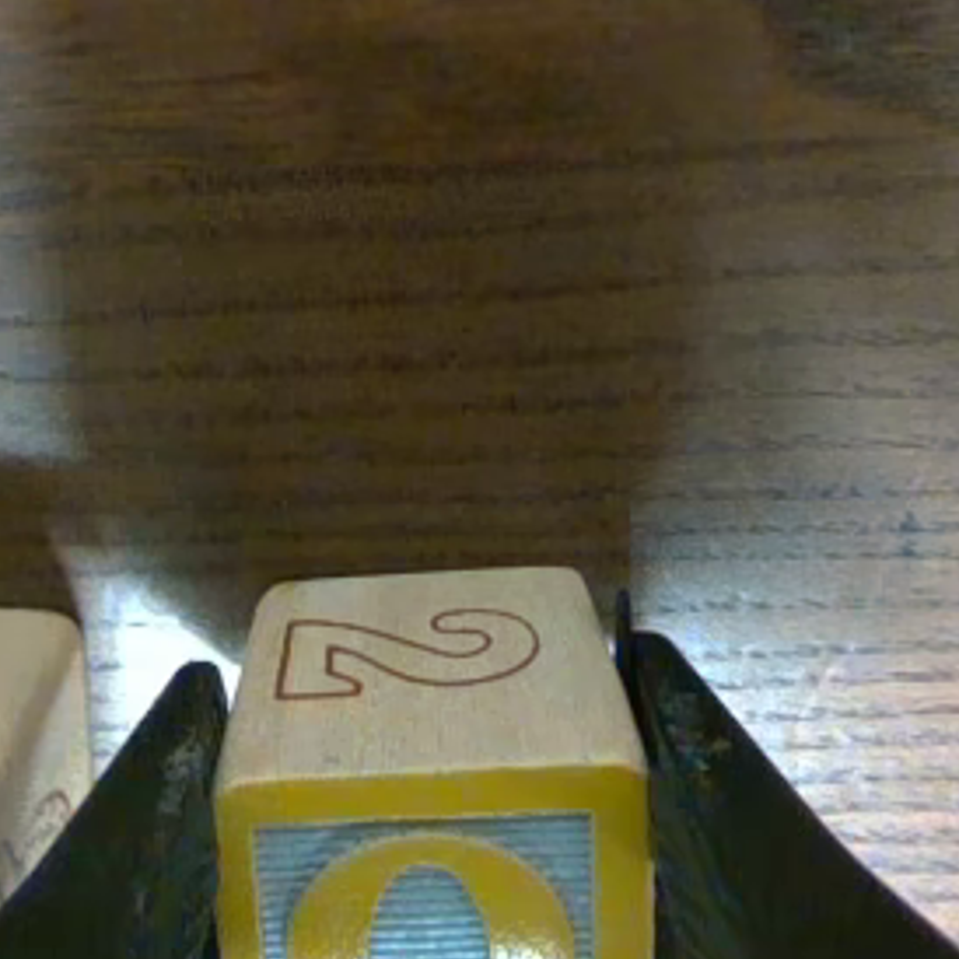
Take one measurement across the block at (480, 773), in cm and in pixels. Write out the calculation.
Physical size ~ 2.9 cm
Edge pixels: (218, 773), (645, 773)
Size in pixels = 645 - 218 = 427 px
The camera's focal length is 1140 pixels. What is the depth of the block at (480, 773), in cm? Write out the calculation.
Depth = focal length * physical size / size in pixels = 1140 * 2.9 / 427 = 7.7 cm
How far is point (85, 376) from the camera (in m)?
0.10
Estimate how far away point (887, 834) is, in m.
0.11
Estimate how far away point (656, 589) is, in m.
0.10
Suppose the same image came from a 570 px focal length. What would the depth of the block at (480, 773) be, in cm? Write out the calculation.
Depth = focal length * physical size / size in pixels = 570 * 2.9 / 427 = 3.9 cm
